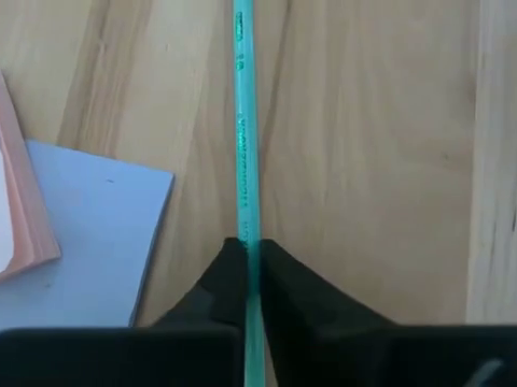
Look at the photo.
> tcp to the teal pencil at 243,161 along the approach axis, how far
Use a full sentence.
For the fingertips to be even with the teal pencil at 243,161, the arm must advance 0.010 m.
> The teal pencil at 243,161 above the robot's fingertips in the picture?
Yes.
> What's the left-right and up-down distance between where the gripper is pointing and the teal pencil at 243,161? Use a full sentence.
Aiming the tool tip at the teal pencil at 243,161 without moving forward requires 0.003 m to the left and 0.028 m up.
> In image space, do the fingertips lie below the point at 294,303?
No.
